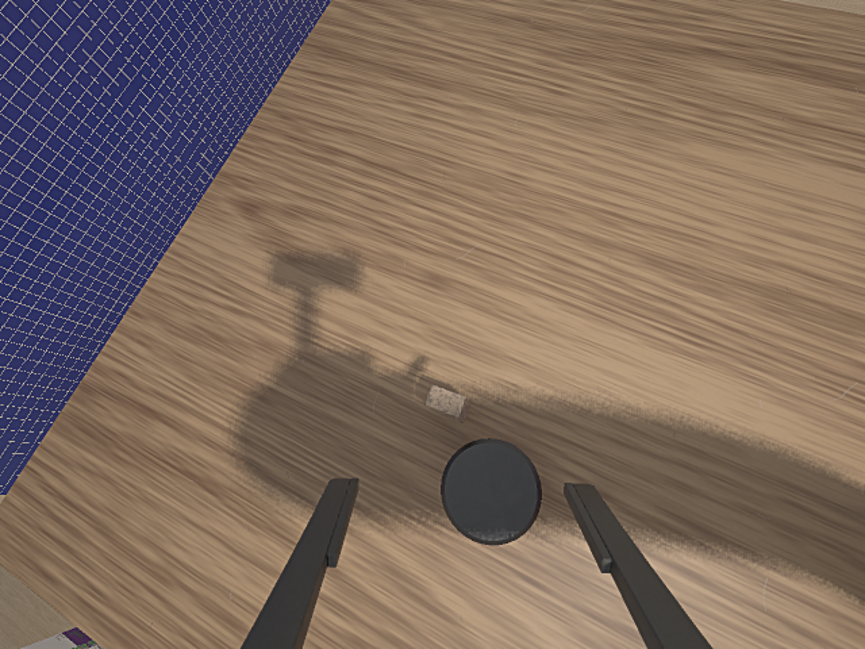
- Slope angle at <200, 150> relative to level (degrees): 90°
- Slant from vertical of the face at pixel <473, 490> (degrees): 90°
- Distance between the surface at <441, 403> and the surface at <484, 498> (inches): 3 in
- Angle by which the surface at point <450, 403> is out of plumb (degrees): 90°
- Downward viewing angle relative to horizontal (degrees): 71°
